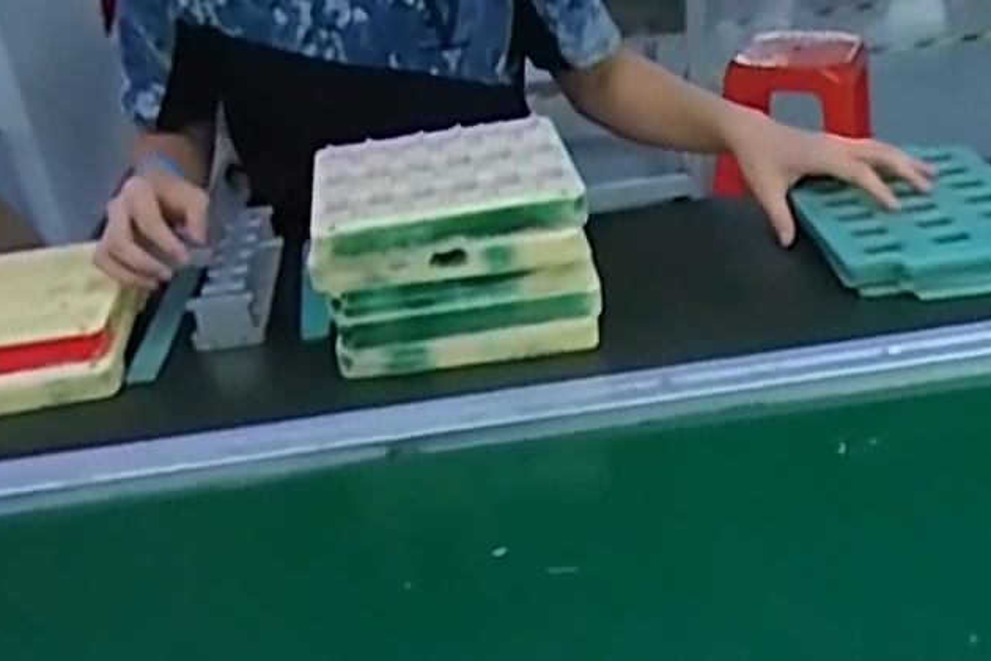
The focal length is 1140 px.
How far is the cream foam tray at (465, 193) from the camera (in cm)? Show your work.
Opposite edges: (310, 214), (582, 179)
True span ≈ 21.5 cm
Apparent span = √((582 − 310)² + (214 − 179)²) = 274 px
Distance from the camera = focal length × true span ÷ apparent span = 1140 × 21.5 ÷ 274 = 89.5 cm
